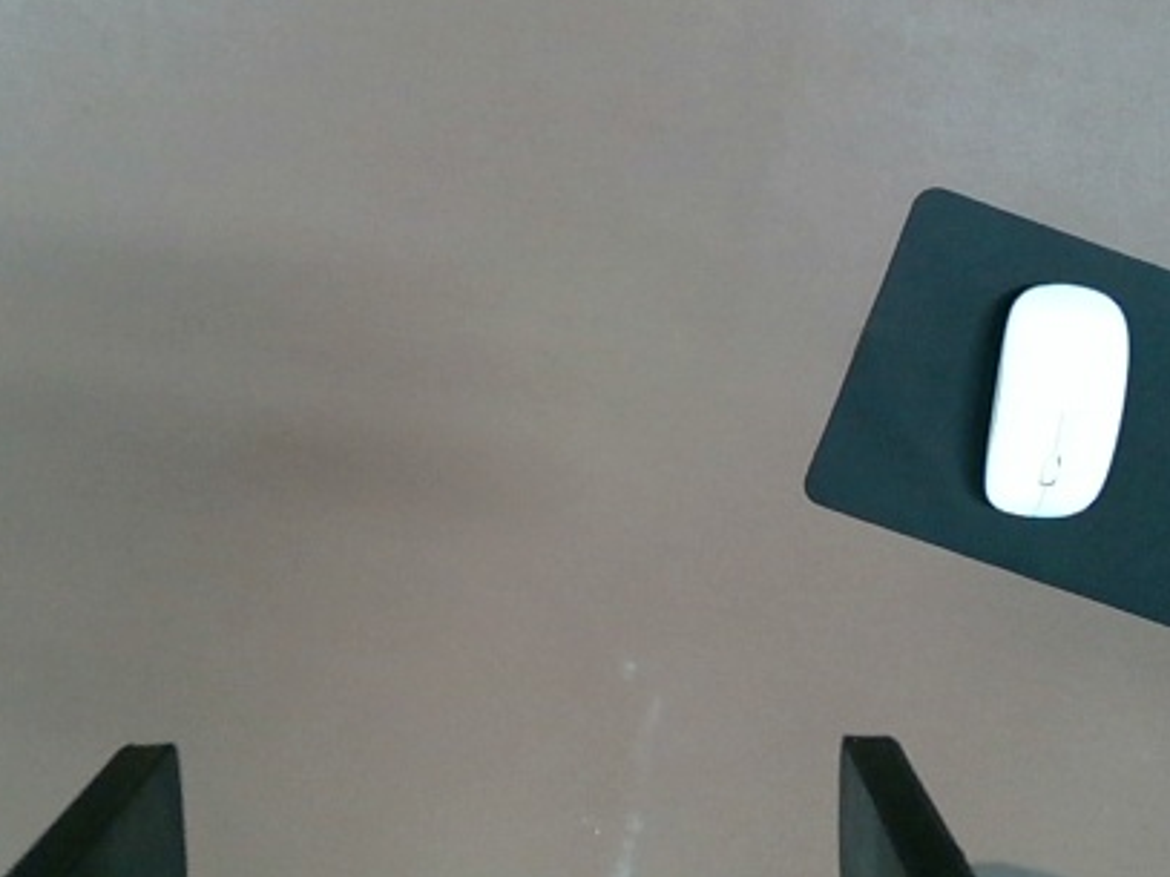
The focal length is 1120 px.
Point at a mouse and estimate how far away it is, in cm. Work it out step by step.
Pixel: (1059, 392)
Edges: (1044, 516), (1074, 286)
Size in the image = sqrt((1074 - 1044)^2 + (516 - 286)^2) = 232 px
True size: about 10.9 cm
Depth = focal length * true size / size in the image = 1120 * 10.9 / 232 = 52.6 cm
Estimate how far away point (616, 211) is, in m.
0.526
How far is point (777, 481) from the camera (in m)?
0.545
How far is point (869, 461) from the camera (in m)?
0.541
